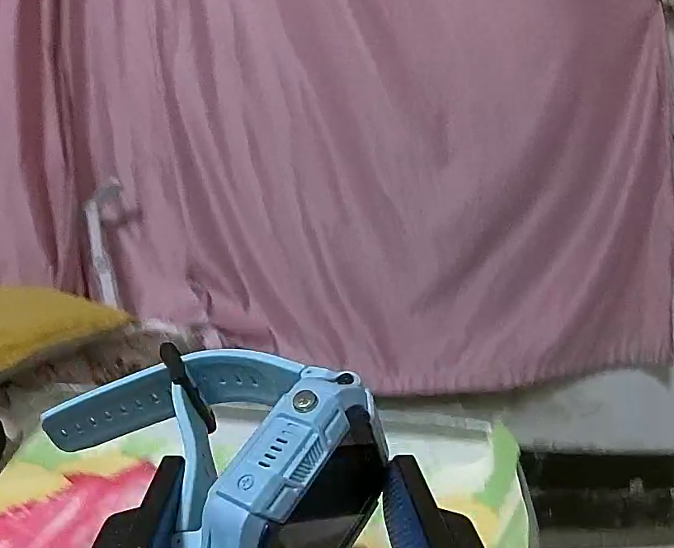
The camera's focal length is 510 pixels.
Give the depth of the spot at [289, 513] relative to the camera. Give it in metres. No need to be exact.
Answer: 0.1 m.
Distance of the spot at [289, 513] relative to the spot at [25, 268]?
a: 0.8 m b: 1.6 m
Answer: b: 1.6 m
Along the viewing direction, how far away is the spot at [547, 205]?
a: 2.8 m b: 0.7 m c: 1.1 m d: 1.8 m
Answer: c: 1.1 m
